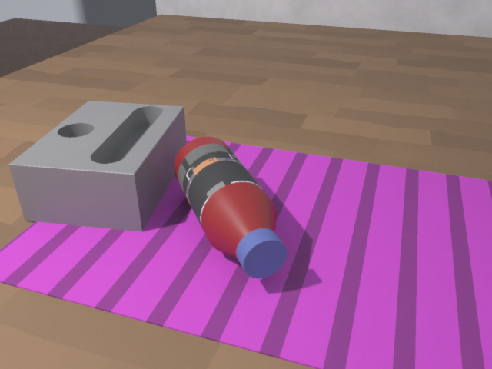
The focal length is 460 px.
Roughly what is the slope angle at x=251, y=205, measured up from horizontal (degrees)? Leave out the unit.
27
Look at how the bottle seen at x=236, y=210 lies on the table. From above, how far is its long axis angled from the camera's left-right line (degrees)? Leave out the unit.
69
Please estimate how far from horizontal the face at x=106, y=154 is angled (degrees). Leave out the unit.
90
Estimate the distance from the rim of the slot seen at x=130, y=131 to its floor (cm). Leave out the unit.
2.0
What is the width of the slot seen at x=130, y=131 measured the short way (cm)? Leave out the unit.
2.8
